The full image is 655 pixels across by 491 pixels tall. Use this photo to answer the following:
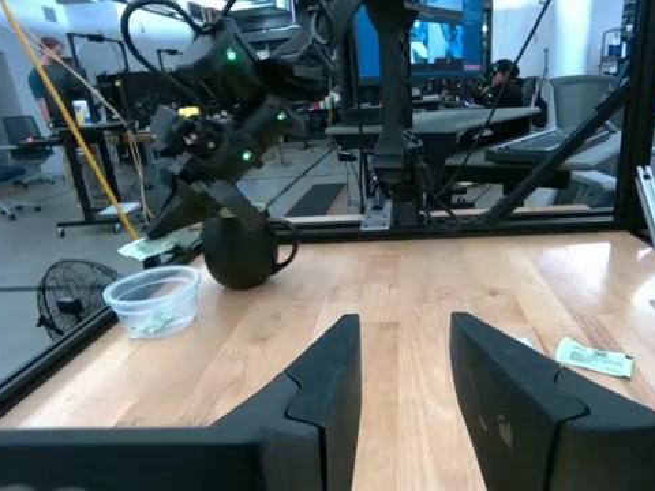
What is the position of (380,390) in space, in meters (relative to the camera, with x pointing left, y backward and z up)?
(-0.046, -0.381, -0.127)

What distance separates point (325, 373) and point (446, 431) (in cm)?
29.3

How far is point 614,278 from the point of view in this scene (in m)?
0.527

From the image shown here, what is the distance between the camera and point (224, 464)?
0.036 m

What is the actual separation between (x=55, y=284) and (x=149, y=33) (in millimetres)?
3837

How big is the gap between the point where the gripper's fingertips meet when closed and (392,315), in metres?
0.406

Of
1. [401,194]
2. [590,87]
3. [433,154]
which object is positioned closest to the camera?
[401,194]

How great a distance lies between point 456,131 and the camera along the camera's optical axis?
1044mm

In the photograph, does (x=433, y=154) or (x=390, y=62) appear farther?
(x=433, y=154)

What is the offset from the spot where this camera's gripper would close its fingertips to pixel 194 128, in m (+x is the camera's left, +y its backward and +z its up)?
(0.150, -0.343, 0.136)

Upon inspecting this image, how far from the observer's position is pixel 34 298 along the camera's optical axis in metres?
2.883

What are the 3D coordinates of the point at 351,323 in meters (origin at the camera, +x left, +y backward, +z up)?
(-0.006, -0.099, -0.018)

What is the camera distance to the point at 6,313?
2.703m

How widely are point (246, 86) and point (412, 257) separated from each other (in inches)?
13.58

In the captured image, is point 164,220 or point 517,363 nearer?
point 517,363

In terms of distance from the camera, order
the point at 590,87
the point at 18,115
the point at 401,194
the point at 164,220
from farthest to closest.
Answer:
the point at 18,115 > the point at 590,87 > the point at 401,194 > the point at 164,220

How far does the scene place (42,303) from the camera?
1745mm

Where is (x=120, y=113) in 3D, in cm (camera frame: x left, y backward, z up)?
(164.9, -366.6, 105.6)

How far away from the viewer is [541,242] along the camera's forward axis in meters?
0.668

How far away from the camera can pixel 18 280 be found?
122.67 inches

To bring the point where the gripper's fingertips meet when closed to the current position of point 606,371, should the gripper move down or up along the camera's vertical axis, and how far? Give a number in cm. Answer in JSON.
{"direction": "down", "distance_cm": 9.0}

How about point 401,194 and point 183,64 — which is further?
point 401,194

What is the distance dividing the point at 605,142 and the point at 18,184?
5.803m

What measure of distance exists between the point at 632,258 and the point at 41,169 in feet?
18.983

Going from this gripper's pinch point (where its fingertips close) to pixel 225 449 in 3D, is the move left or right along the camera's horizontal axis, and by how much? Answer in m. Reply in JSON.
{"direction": "left", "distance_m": 0.027}

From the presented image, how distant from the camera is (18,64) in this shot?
17.258 ft

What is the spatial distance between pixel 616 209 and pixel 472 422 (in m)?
0.740
